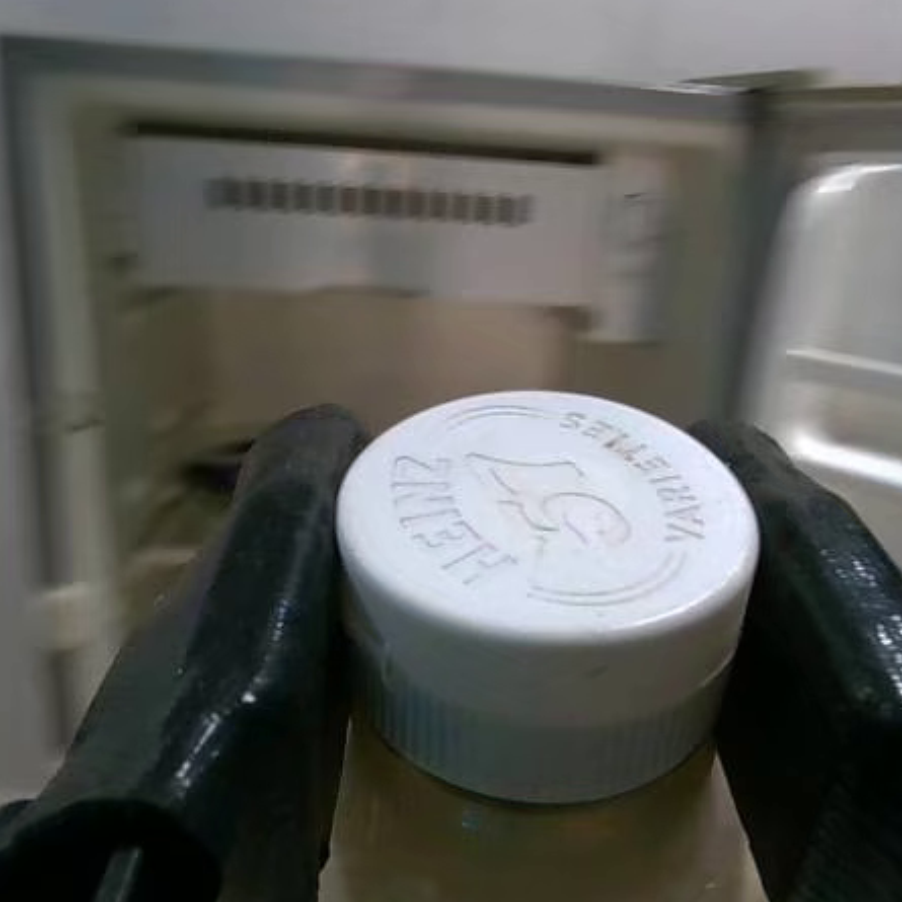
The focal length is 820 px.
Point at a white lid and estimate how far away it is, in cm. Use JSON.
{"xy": [550, 550], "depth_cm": 6.6}
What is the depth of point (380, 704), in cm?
6.8
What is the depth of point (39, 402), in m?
0.48
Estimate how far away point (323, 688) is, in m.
0.06
